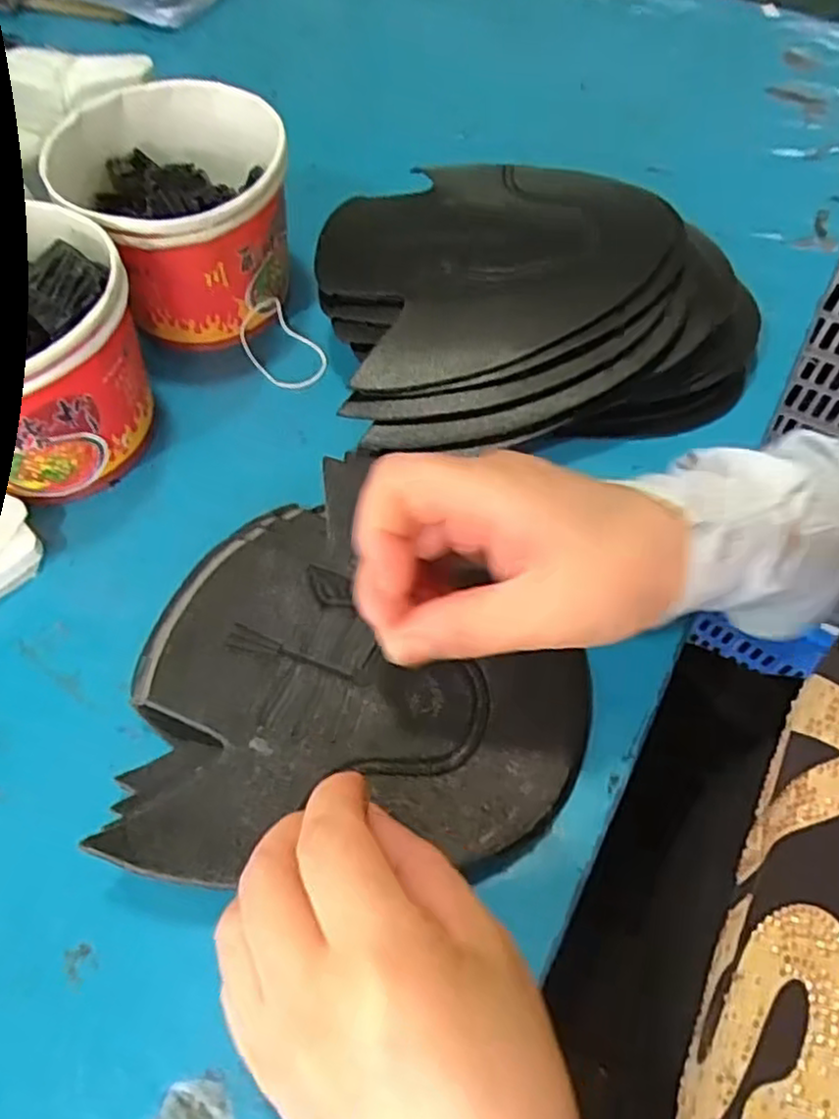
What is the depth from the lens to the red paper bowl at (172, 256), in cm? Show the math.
Edge pixels: (179, 79), (179, 348)
True size parallel to the image plane ≈ 14.9 cm
Size in pixels = 348 - 79 = 269 px
Focal length ≈ 730 px
Distance from the camera = focal length × true size / size in pixels = 730 × 14.9 / 269 = 40.4 cm
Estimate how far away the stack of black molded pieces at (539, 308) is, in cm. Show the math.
Edge pixels: (328, 317), (747, 289)
True size parallel to the image plane ≈ 23.4 cm
Size in pixels = √((747 - 328)² + (317 - 289)²) = 420 px
Distance from the camera = focal length × true size / size in pixels = 730 × 23.4 / 420 = 40.7 cm
